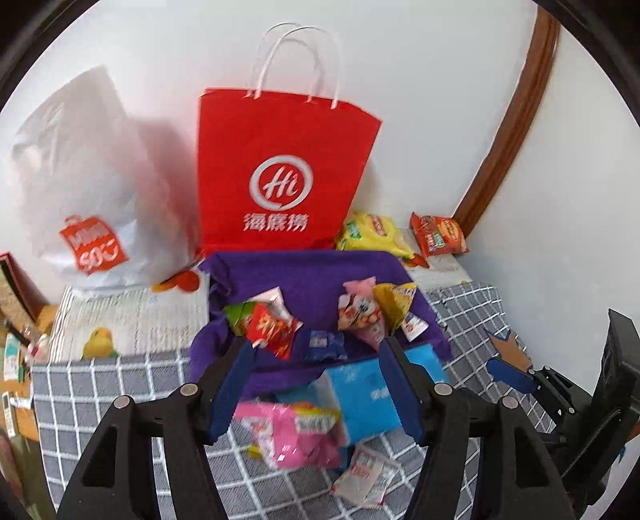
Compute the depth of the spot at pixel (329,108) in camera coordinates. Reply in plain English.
I'd say 243 millimeters.
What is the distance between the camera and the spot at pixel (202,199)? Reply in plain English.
Estimated at 291 millimeters.
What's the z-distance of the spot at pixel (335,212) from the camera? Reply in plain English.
373 millimeters from the camera.
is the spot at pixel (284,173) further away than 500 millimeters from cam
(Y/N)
N
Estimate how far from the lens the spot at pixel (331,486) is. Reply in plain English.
I'd say 196 millimeters.
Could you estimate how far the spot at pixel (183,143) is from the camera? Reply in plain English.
I'd say 297 millimeters.
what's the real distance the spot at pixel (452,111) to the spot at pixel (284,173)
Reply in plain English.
That's roughly 410 millimeters.
